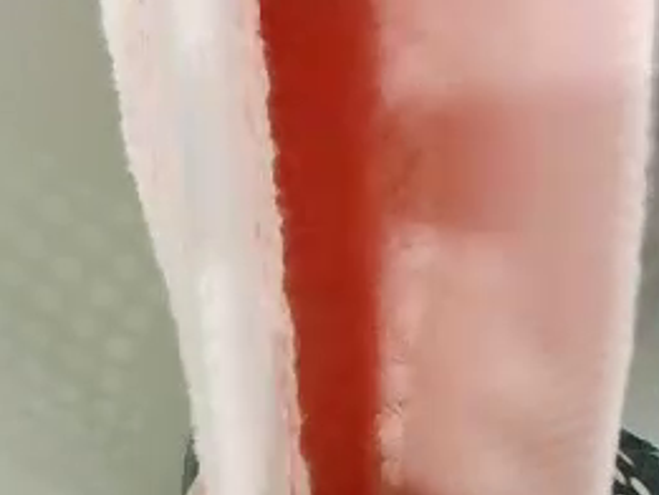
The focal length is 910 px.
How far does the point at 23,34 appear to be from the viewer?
0.453 m

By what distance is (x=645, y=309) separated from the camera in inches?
22.72

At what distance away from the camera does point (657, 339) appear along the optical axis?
1.914 feet

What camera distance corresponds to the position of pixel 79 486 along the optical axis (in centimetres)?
51.6

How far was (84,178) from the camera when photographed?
477mm

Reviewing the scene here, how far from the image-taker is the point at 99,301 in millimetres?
494

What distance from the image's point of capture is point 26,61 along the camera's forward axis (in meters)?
0.456
